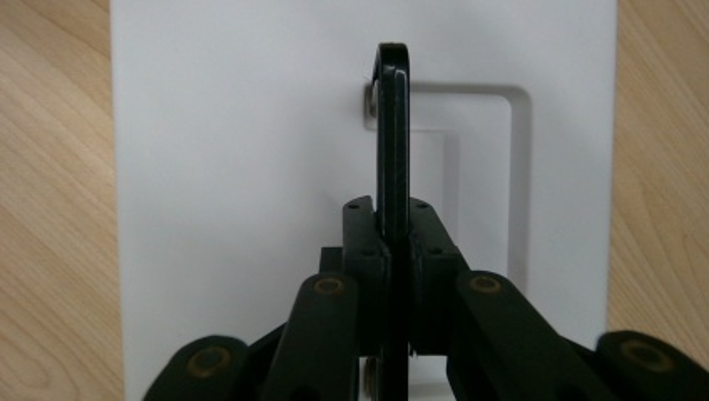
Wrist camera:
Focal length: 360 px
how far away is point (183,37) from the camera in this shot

I'd say 12.8cm.

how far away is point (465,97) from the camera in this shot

I'd say 15.1cm.

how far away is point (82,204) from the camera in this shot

I'd say 14.5cm.

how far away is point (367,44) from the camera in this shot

I'd say 13.8cm.

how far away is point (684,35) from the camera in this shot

I'd say 16.2cm.

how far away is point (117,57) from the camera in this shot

I'd say 12.7cm.

